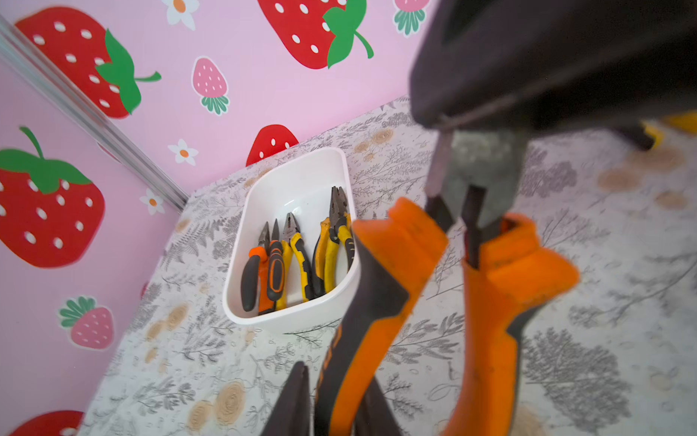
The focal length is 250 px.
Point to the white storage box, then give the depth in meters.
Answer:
(299, 161), 0.383 meters

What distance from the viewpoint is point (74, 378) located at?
0.365m

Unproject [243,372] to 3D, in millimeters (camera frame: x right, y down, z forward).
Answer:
(-119, 165, 275)

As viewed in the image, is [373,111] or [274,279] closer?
[274,279]

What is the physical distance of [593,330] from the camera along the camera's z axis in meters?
0.189

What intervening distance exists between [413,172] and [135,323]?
1.677 ft

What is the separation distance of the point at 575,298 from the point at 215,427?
354 mm

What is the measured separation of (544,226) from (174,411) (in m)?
0.442

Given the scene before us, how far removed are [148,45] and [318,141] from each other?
0.341 metres

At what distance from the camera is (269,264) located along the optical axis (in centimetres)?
29.9

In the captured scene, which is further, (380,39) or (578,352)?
(380,39)

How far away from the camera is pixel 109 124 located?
516mm

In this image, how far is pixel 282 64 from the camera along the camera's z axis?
48.7 cm

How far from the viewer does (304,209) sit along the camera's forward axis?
0.404 meters

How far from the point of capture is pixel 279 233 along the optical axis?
1.261ft

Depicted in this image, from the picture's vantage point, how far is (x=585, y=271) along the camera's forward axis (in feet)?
0.704

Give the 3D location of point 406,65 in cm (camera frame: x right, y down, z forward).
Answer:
(11.2, -27.7, 50.6)

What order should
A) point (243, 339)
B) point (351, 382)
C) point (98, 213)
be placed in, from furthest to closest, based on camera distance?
point (98, 213)
point (243, 339)
point (351, 382)
